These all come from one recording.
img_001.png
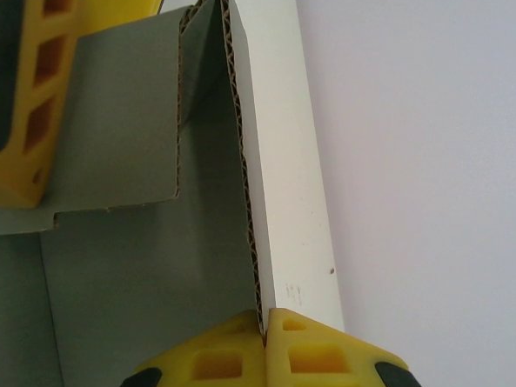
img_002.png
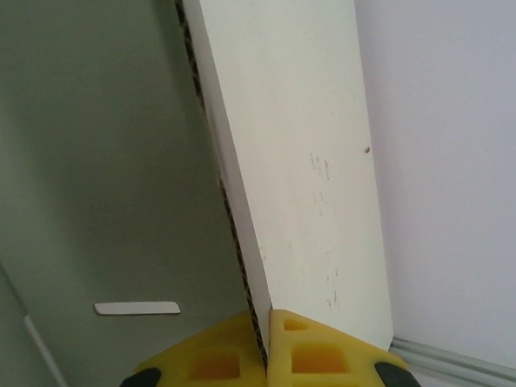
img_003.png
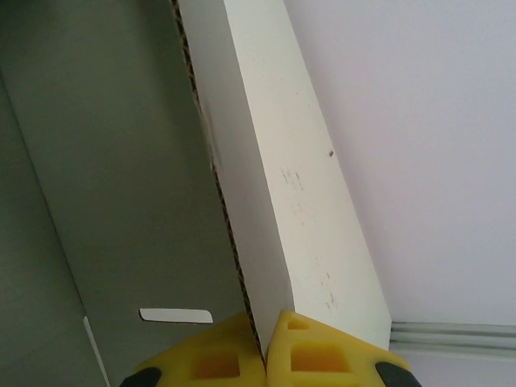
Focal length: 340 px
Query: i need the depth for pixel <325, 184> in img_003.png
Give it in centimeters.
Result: 42.6 cm
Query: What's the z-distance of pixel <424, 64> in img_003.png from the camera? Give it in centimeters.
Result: 35.9 cm
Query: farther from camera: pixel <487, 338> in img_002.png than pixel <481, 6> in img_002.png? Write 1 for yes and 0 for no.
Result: 1
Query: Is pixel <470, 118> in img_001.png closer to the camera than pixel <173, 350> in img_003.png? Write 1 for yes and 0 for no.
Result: 0
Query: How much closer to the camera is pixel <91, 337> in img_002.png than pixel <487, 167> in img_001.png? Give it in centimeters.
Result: 26.2 cm
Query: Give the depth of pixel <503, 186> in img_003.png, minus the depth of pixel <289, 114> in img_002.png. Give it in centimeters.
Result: 10.0 cm
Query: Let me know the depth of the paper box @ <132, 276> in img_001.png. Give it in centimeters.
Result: 12.7 cm
